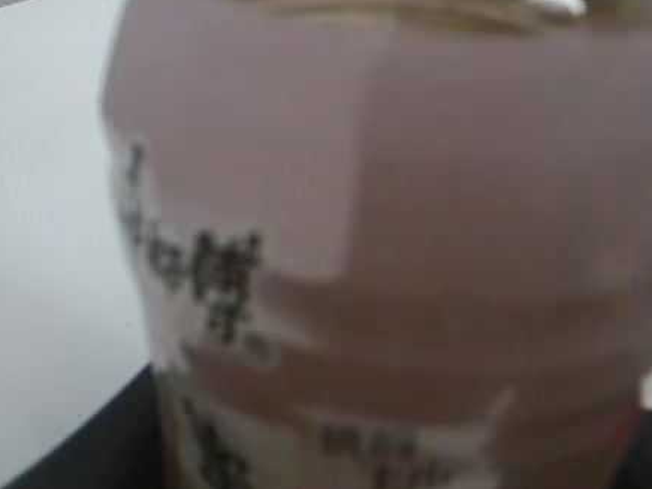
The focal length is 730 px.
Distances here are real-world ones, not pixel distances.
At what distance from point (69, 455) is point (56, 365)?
0.182 m

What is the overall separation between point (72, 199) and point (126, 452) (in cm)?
26.8

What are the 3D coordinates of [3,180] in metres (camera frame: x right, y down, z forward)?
(-0.147, -0.030, 0.343)

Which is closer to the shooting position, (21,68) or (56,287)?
(56,287)

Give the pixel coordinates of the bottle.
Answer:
[413, 228]

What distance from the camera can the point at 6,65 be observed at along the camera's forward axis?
44.0cm

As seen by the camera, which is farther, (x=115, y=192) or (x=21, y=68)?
(x=21, y=68)

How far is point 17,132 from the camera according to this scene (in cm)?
37.8

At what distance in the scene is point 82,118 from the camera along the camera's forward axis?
0.394m

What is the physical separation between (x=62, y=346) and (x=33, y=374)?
1.4 centimetres

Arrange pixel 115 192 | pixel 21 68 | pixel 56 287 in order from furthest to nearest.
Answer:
pixel 21 68, pixel 115 192, pixel 56 287

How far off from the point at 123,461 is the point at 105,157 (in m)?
0.301

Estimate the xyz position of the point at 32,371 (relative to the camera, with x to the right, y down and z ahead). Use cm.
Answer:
(-9.7, 4.2, 25.5)

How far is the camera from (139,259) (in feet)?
1.048

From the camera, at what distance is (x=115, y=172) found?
36.1 cm

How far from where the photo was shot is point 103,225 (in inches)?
12.68

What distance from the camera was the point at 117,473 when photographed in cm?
8.3

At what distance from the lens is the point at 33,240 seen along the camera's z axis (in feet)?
1.018
